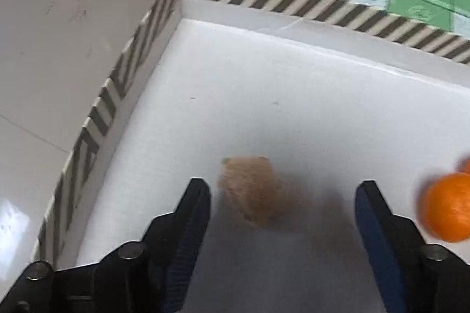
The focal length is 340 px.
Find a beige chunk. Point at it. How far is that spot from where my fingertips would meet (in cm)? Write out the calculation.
Where the fingertips would meet: at (281, 196), depth ~ 13.1 cm
Beige chunk: at (251, 184), depth ~ 13.5 cm
Forward = object depth - fingertip depth = 13.5 - 13.1 = 0.4 cm
Right of the fingertips ~ -1.2 cm
Down from the fingertips ~ -0.4 cm
Total distance = sqrt(forward**2 + right**2 + down**2) = sqrt(0.4**2 + (-1.2)**2 + (-0.4)**2) = 1.3 cm
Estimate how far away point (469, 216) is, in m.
0.128
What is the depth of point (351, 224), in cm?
14.7
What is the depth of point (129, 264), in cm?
6.9
